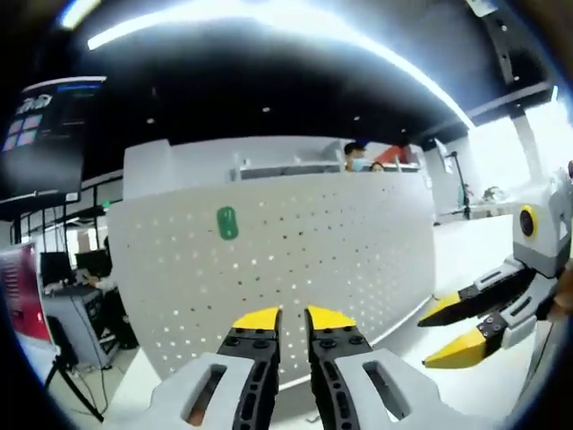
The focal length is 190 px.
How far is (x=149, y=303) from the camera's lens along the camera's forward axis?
194 mm

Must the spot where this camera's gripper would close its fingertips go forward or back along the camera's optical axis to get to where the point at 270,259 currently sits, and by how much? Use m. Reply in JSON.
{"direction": "forward", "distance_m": 0.141}

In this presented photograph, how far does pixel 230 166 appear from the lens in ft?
8.736

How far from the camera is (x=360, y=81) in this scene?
6.589 feet

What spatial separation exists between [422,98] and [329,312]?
3895 mm

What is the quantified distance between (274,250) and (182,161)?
2802 millimetres

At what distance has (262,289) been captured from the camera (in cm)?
25.7

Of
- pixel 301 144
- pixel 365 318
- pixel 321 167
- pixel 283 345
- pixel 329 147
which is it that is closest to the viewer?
pixel 283 345

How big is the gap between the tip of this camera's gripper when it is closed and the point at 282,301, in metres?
0.159

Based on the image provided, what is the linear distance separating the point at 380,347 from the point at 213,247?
38.5 centimetres

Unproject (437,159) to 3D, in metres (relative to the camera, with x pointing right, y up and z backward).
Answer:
(3.888, 1.562, -3.727)

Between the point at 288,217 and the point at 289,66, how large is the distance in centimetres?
225.0

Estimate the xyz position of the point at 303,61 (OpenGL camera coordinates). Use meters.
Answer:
(0.149, 1.808, -1.624)

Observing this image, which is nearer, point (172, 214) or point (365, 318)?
point (172, 214)

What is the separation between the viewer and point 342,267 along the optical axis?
1.010 feet

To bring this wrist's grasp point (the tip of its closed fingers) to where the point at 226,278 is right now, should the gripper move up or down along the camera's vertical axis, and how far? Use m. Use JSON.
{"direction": "down", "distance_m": 0.030}

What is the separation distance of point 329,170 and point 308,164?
1.803 ft

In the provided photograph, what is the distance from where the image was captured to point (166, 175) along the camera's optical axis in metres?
2.256

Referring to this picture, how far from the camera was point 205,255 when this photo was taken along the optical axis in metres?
0.233

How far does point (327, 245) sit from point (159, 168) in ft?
9.304

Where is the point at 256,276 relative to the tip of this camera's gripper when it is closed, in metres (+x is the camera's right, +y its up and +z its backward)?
(-0.045, -0.030, -0.132)

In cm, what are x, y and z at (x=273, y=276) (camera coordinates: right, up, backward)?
(-2.4, -8.2, -26.5)

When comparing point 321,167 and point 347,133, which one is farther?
point 347,133

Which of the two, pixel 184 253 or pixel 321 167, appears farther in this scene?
pixel 321 167

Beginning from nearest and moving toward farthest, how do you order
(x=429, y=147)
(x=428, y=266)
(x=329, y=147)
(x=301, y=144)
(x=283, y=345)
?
(x=283, y=345)
(x=428, y=266)
(x=329, y=147)
(x=301, y=144)
(x=429, y=147)

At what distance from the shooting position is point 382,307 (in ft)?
1.116

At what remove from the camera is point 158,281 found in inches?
8.06
